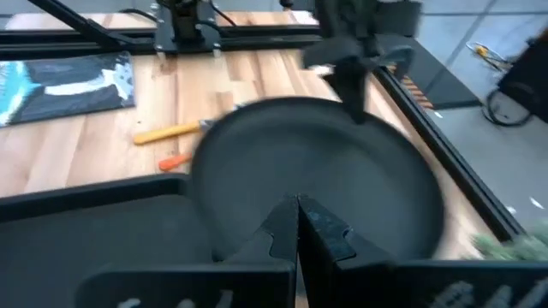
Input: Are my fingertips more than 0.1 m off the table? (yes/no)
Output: Yes
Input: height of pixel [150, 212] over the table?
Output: 0.000 m
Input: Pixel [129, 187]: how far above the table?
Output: 0.018 m
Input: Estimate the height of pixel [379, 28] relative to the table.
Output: 0.175 m
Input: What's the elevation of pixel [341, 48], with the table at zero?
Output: 0.183 m
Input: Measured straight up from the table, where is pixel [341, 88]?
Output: 0.110 m
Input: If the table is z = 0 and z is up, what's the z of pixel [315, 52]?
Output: 0.171 m
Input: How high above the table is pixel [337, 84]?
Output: 0.114 m
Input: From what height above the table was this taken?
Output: 0.314 m
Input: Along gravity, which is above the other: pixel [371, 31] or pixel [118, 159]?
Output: Pixel [371, 31]
